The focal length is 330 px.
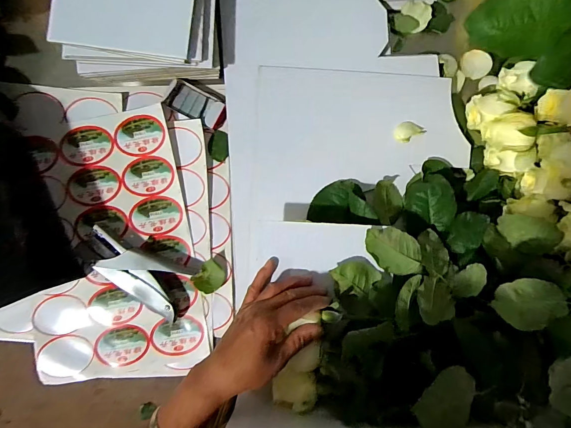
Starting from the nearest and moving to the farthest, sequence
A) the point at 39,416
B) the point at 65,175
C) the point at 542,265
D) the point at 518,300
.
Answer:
the point at 518,300
the point at 542,265
the point at 65,175
the point at 39,416

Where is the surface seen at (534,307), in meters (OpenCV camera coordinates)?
(0.236, 0.089, 0.311)

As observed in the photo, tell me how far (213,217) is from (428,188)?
27.7 cm

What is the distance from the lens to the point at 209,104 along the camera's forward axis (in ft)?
1.41

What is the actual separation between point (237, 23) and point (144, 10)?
0.705 ft

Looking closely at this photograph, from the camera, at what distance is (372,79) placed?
0.43 meters

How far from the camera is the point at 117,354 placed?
434mm

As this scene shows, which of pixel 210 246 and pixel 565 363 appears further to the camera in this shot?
pixel 210 246

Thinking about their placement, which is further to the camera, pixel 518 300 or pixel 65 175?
pixel 65 175

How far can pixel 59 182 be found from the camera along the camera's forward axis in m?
0.44

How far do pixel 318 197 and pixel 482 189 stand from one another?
209mm

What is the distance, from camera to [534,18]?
0.845 feet

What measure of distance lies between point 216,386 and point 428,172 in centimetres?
34.0

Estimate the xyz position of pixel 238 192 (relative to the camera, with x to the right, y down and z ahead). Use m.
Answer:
(-0.061, -0.027, 0.430)

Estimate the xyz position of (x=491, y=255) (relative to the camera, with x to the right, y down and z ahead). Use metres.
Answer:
(0.237, 0.048, 0.376)

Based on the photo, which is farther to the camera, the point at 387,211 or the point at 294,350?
the point at 387,211

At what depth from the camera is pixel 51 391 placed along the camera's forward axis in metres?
1.10

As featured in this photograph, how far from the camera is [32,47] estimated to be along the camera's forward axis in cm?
44.0

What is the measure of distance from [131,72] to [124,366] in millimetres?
380

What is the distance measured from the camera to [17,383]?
1.05 m

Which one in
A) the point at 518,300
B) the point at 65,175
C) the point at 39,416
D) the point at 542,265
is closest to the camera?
the point at 518,300

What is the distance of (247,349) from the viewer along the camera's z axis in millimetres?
308

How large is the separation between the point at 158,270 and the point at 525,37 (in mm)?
450
